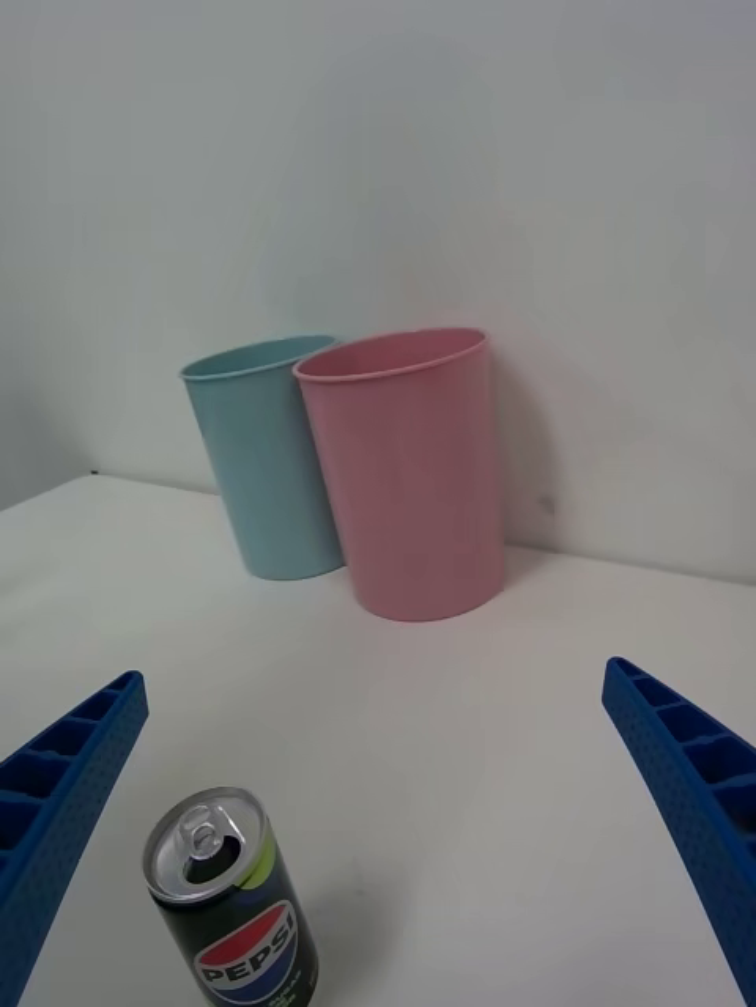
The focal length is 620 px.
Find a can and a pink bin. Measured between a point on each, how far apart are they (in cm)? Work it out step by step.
Can: at (221, 878), depth: about 23.8 cm
Pink bin: at (408, 449), depth: about 47.2 cm
Offset across the image: about 20.8 cm
Depth offset = 47.2 - 23.8 = 23.4 cm
Total distance = sqrt(offset across the image^2 + depth offset^2) = sqrt(20.8^2 + 23.4^2) = 31.3 cm
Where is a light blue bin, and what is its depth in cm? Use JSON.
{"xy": [252, 420], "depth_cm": 56.8}
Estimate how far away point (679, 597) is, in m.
0.51
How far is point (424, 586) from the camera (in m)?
0.52
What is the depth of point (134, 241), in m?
0.79
